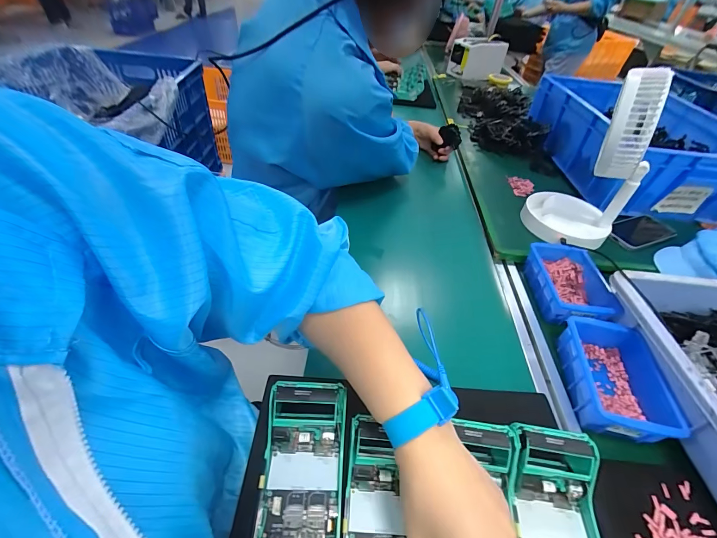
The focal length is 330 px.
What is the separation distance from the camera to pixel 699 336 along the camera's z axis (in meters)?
0.414

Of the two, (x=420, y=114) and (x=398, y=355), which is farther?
(x=420, y=114)

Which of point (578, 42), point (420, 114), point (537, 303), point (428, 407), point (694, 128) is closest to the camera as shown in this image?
point (428, 407)

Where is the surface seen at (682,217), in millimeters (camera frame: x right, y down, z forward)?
(669, -107, 673)

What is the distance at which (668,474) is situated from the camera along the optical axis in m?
0.356

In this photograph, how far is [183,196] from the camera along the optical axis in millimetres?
187

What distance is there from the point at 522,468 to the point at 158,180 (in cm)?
37.7

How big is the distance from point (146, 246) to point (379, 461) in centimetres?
26.1

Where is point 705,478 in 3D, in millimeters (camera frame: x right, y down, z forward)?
(375, 227, 353)

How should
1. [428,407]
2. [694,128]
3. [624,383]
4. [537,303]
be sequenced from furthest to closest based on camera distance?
[694,128] → [537,303] → [624,383] → [428,407]

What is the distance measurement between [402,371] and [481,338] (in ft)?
3.060

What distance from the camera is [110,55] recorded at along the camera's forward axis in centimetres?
95.3

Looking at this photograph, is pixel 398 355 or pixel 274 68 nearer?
pixel 398 355

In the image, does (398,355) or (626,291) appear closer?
(398,355)

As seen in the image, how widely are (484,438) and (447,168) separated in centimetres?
70.1

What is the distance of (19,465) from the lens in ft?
0.444

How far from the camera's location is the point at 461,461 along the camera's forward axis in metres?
0.244

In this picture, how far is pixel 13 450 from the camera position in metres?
0.134

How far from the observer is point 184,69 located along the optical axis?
38.65 inches

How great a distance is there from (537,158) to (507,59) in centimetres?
124.4

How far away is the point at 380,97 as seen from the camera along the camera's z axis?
0.485 m

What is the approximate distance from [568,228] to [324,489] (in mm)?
618

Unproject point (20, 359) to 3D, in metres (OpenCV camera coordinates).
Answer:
(-0.135, 0.036, 0.131)
